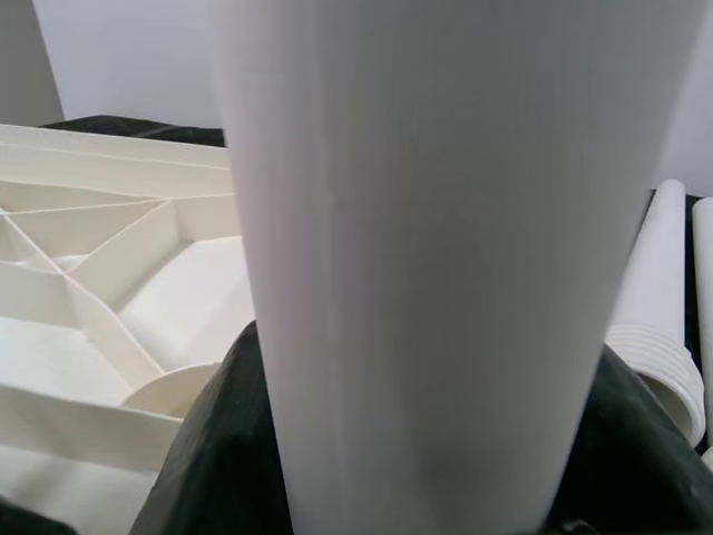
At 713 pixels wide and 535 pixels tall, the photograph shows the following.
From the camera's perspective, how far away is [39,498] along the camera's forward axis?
155 mm

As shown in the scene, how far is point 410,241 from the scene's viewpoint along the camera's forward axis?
0.157 ft

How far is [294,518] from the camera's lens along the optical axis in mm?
61

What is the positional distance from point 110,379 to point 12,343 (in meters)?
0.06

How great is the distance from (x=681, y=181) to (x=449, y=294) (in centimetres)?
56.2

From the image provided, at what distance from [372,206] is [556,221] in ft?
0.07

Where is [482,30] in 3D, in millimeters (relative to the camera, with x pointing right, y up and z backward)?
(11, 20, -39)

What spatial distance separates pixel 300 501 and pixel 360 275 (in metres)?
0.03

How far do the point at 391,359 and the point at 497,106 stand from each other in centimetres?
3.0

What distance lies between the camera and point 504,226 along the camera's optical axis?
0.156 feet

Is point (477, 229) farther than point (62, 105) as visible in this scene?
No

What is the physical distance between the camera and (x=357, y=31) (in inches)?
1.57

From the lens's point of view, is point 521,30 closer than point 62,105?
Yes

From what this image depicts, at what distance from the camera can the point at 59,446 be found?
16.8cm

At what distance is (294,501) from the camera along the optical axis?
0.197 feet

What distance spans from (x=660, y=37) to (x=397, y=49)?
0.082 ft

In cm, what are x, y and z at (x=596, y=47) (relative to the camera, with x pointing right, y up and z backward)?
(2.2, 2.0, -4.1)

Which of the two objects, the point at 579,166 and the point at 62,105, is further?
the point at 62,105

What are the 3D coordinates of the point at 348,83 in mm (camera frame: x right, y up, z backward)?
(-1, 17, -42)

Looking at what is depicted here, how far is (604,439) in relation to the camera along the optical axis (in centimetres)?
6.0

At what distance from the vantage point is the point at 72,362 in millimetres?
216
